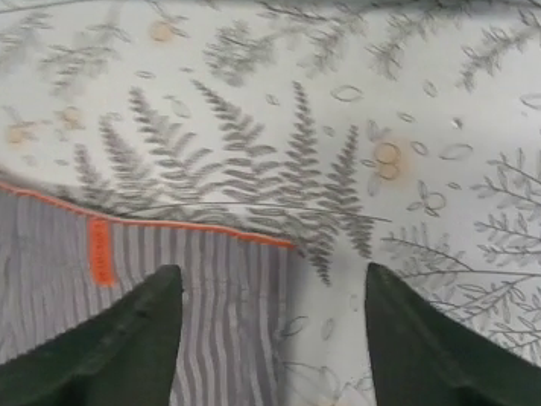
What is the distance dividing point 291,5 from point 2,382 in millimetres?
184

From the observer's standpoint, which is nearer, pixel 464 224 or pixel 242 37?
pixel 464 224

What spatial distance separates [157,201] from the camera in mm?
252

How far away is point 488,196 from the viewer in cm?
20.7

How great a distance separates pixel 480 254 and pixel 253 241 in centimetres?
8.3

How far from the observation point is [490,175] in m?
0.206

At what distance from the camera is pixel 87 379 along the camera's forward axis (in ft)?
0.258

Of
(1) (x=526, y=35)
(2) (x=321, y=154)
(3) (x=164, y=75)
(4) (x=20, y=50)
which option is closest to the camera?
(1) (x=526, y=35)

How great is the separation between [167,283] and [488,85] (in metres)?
0.136

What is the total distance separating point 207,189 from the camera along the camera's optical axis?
0.244m

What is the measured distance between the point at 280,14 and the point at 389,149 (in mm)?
67

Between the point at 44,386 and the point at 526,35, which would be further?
the point at 526,35

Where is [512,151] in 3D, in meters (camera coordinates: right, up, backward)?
(0.083, 0.018, -0.203)

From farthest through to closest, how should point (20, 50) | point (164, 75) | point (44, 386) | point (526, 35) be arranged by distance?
point (20, 50) → point (164, 75) → point (526, 35) → point (44, 386)

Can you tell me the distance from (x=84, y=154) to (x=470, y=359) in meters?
0.214

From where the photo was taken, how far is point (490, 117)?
205 mm

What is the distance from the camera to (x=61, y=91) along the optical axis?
0.265 m

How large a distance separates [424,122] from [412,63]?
0.022m

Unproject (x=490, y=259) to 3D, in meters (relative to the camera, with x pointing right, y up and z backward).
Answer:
(0.077, -0.020, -0.208)

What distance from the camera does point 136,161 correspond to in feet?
0.836

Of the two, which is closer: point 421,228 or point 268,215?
point 421,228

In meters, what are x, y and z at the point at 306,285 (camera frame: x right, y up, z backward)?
(0.014, -0.032, -0.232)

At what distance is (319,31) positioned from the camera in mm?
224
